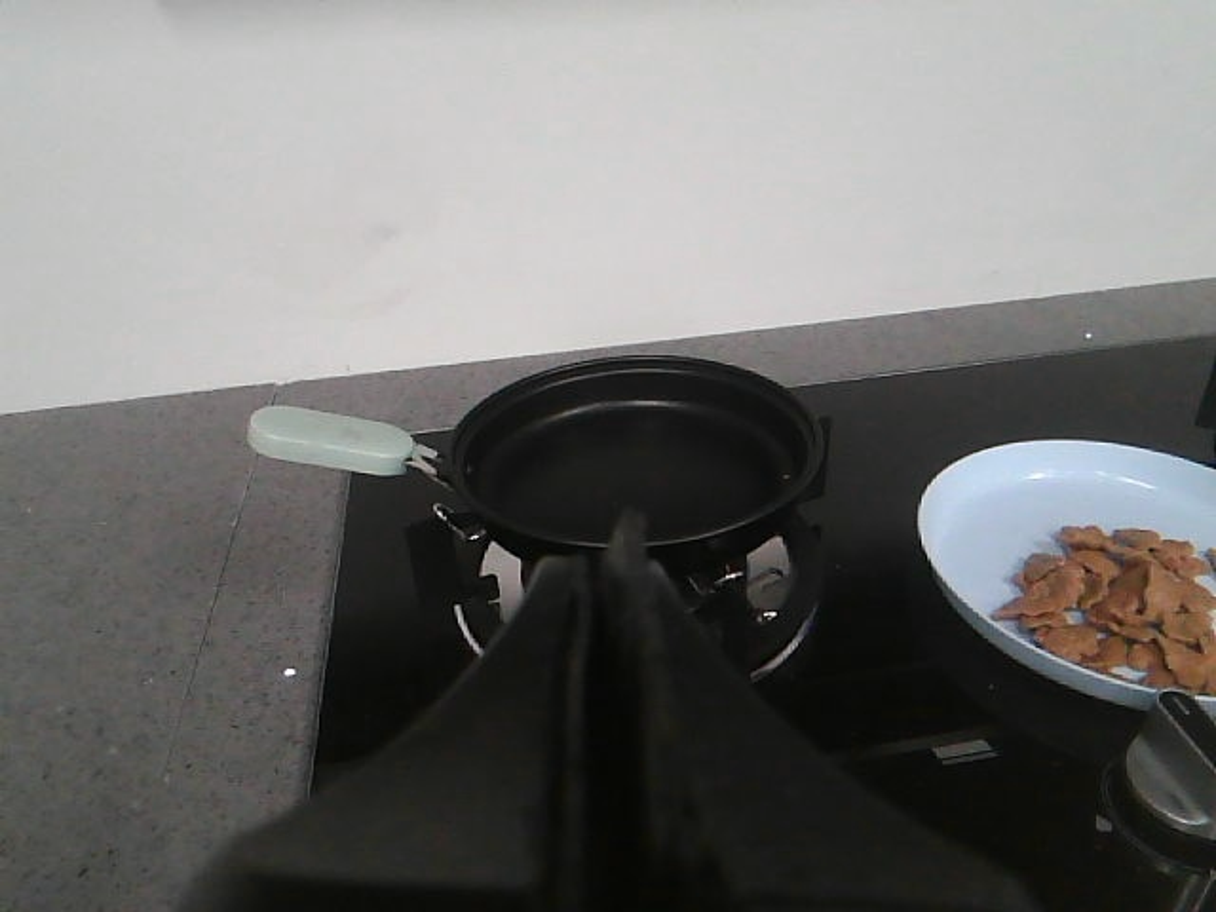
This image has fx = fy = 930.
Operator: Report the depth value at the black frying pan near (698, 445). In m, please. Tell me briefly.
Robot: From the viewpoint of this photo, the black frying pan near (698, 445) is 0.453 m away.
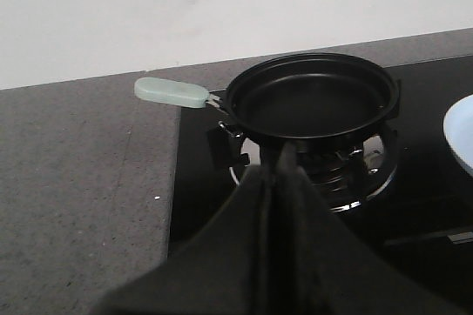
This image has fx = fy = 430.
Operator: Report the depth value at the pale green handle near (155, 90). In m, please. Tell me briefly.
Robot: From the viewpoint of this photo, the pale green handle near (155, 90) is 0.377 m away.
